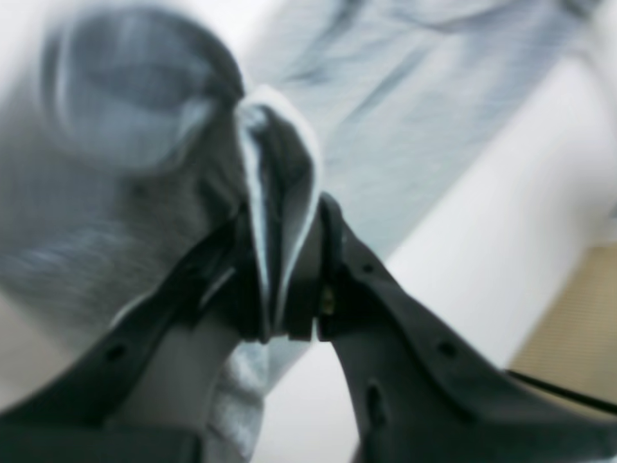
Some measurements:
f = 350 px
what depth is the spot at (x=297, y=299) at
9.8 centimeters
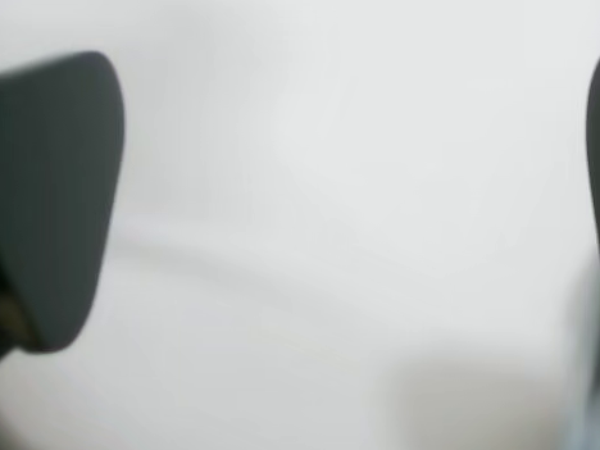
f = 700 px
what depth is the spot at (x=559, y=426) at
25.3 centimeters
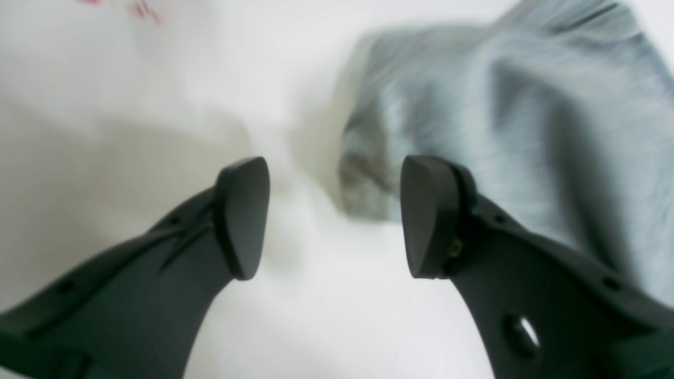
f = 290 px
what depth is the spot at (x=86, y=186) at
18.1 centimeters
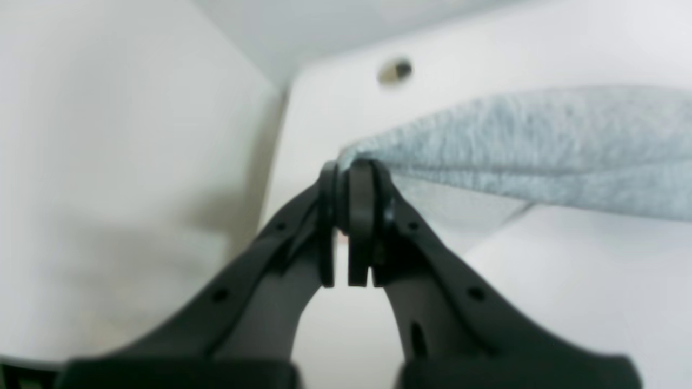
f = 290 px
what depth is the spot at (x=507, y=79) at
39.5 centimeters
